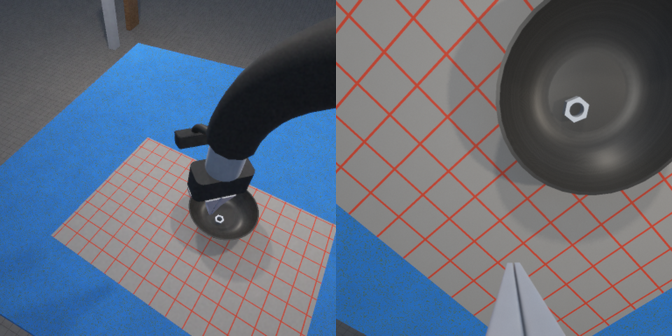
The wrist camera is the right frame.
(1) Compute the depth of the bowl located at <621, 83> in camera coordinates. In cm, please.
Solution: 24.2 cm.
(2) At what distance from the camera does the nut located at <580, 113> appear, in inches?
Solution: 9.6 in.
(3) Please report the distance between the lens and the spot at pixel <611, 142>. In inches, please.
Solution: 10.0 in.
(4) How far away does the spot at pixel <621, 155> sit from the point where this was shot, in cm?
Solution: 25.0 cm.
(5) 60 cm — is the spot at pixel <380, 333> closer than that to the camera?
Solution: Yes.
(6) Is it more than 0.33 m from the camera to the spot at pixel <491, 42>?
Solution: No.
